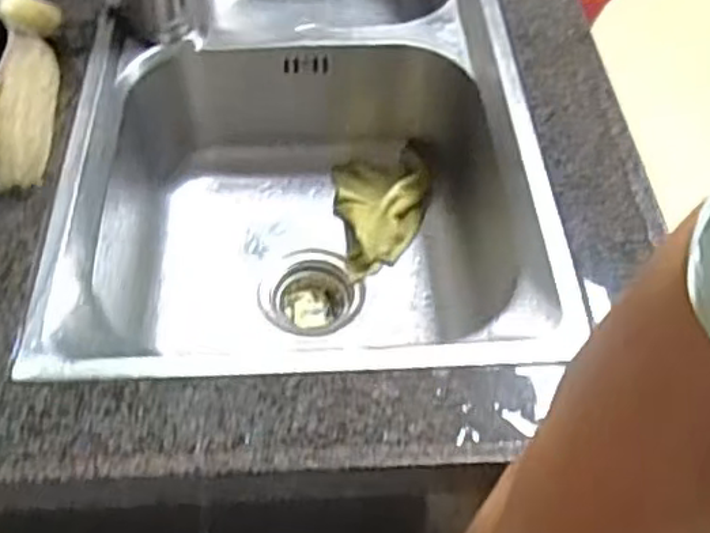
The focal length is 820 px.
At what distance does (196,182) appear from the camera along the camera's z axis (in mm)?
872

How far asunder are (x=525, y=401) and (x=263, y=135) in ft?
1.497

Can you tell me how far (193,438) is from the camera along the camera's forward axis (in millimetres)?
525

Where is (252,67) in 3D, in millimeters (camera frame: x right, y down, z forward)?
(-104, -202, 821)

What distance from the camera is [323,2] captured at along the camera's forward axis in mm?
1080

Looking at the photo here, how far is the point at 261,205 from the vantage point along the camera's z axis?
888mm

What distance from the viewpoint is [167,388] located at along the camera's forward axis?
21.63 inches

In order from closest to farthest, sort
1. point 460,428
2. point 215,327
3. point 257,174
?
1. point 460,428
2. point 215,327
3. point 257,174

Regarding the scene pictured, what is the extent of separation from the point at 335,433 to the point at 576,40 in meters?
0.452

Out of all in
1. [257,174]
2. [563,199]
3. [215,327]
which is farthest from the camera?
[257,174]

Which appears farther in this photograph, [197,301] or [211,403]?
[197,301]

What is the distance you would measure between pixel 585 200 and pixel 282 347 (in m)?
0.331

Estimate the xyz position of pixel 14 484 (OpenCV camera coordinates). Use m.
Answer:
(-0.206, 0.131, 0.503)

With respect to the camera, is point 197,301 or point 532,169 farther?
point 197,301

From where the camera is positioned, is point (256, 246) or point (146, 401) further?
point (256, 246)

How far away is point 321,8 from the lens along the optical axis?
1085 mm

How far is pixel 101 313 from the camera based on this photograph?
0.619m

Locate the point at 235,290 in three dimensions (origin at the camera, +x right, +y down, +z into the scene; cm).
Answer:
(-12.2, 2.4, 84.3)

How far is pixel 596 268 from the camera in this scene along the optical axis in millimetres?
620

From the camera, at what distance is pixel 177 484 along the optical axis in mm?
516

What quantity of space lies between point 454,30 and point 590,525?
23.57 inches

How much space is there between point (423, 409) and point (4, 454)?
0.264 metres

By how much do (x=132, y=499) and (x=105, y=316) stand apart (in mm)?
151
